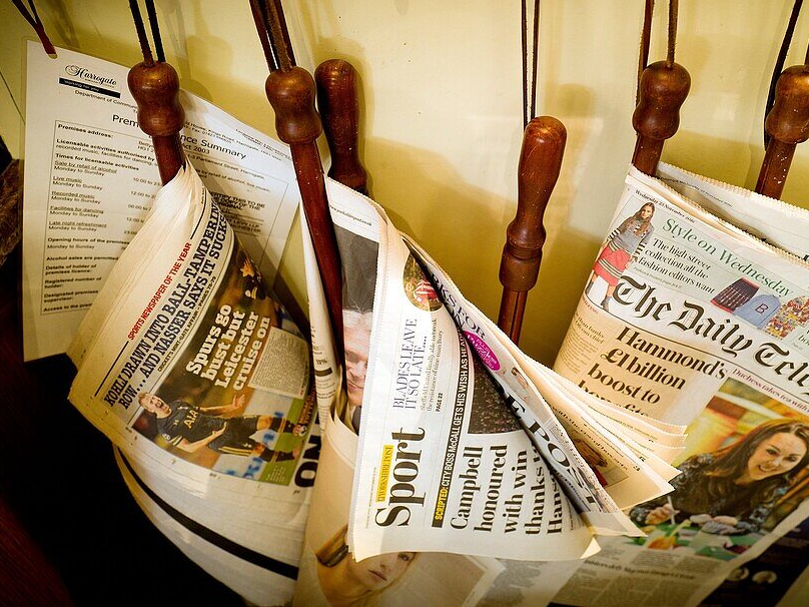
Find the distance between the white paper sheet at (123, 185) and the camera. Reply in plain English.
That's 57.1 centimetres.
